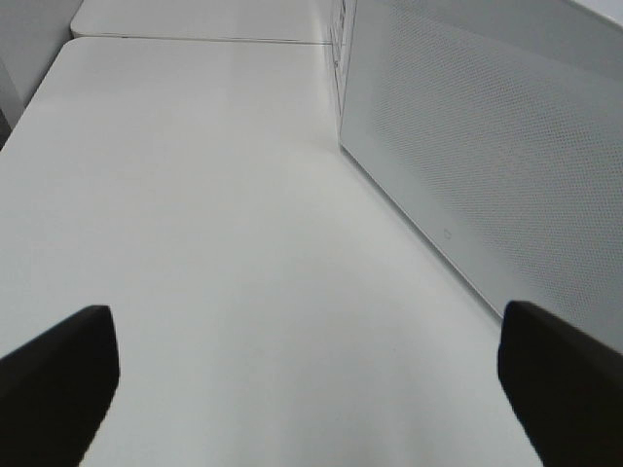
(1) Work out how far the microwave door seen at x=487, y=146 is from the camera's viewpoint. Report lengths in inches. Tell me briefly.
Solution: Around 13.5 in.
(2) Can you tell how far point x=89, y=416 is from the camera, in inches? Tell me briefly.
Solution: Roughly 4.2 in.
(3) What is the true 3D distance from the microwave door seen at x=487, y=146 to point x=89, y=387, in inches? Answer in a sentence.
Solution: The distance is about 12.1 in.
(4) Which sits in front relative to the camera, point x=357, y=224 or point x=89, y=387? Answer in a sentence.
Solution: Point x=89, y=387 is closer to the camera.
(5) Looking at this photo, what's the depth of point x=517, y=388, in inches? Tell me briefly.
Solution: 4.5 in from the camera.
(6) Which of these two is further from the camera: point x=92, y=375, point x=423, y=227? Answer in a sentence.
Solution: That's point x=423, y=227.
(7) Depth to point x=435, y=195, please. Report lengths in inches. Tell me briefly.
Solution: 16.4 in from the camera.
(8) Distance from point x=89, y=416 to point x=357, y=224, in inches? Answer in a sentence.
Solution: I get 14.6 in.
